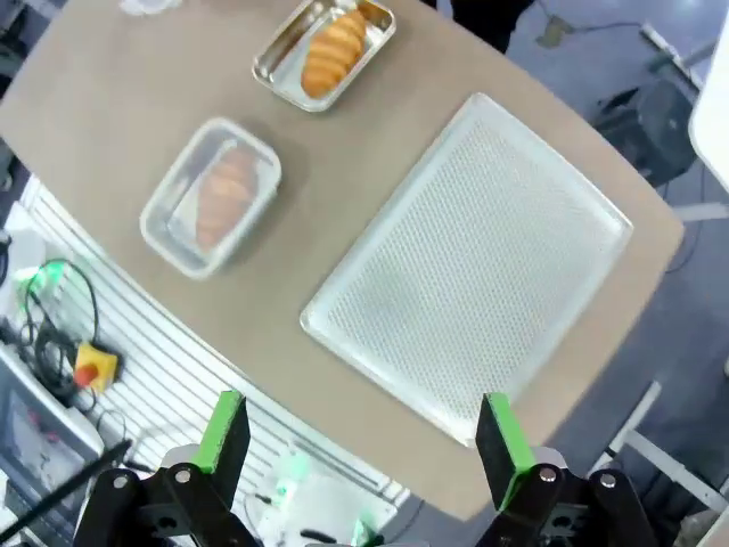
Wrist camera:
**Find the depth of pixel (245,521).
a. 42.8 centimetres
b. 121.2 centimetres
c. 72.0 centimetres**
c

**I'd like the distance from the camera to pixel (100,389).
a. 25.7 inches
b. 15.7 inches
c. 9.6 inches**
a

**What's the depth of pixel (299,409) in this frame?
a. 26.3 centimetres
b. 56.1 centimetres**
b

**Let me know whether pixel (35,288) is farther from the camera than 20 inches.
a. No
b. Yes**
b

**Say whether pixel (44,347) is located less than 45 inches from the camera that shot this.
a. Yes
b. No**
a

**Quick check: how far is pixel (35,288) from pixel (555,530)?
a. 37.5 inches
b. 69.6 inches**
a

